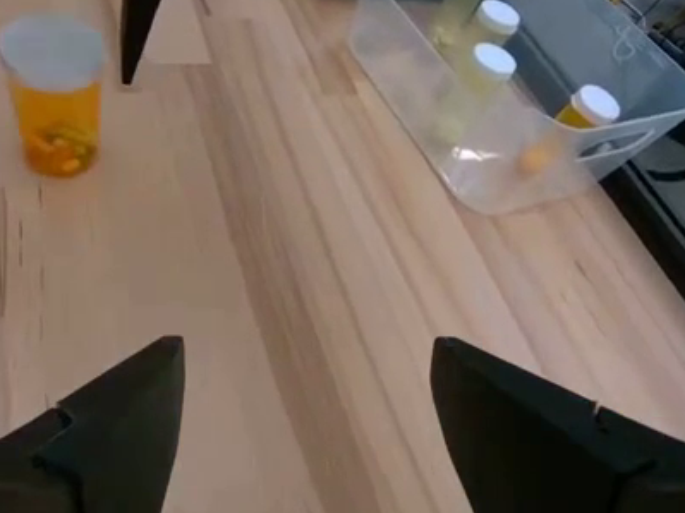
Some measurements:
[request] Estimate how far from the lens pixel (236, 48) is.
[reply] 37.3 centimetres
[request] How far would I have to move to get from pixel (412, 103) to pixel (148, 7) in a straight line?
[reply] 19.5 centimetres
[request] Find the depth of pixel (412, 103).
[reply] 36.6 centimetres
